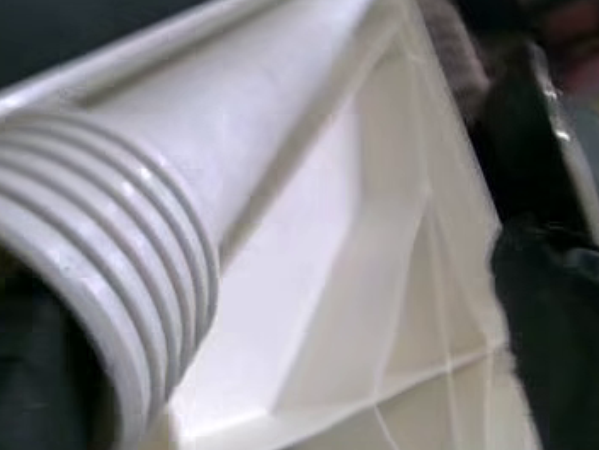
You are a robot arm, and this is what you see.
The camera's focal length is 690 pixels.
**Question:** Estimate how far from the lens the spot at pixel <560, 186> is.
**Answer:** Its depth is about 79.7 centimetres.

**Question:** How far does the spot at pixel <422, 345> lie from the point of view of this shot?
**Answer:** Somewhere near 29.0 centimetres.

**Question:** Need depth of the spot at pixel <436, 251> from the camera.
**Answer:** The depth is 32.2 centimetres.

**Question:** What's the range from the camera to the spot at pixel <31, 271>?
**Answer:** Approximately 7.2 centimetres.

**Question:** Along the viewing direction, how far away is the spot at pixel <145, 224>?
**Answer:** It's 7.9 centimetres away.

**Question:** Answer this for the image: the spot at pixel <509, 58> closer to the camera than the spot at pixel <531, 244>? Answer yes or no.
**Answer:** no

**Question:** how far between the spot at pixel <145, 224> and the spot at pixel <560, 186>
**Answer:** Looks like 78.1 centimetres.

